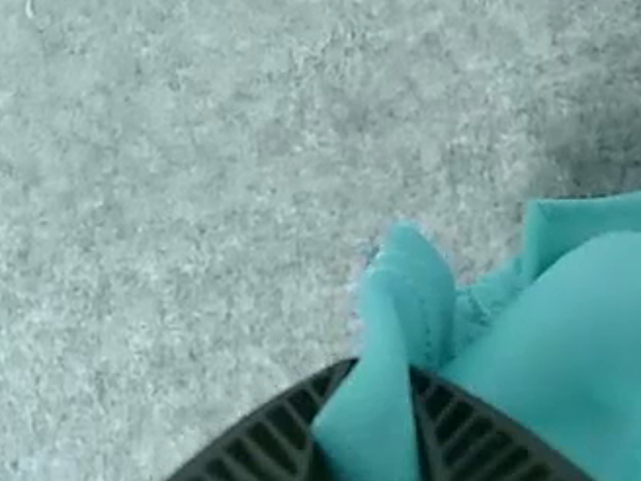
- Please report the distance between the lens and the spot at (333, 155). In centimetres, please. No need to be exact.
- Looks like 24 cm.
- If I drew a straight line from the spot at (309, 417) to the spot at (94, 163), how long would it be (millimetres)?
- That's roughly 177 mm.
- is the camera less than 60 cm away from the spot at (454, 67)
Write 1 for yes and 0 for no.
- 1
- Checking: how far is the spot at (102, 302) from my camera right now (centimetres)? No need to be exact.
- It's roughly 27 cm from the lens.
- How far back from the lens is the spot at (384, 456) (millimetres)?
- Roughly 117 mm from the viewpoint.
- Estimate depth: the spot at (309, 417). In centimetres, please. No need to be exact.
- 12 cm, roughly.
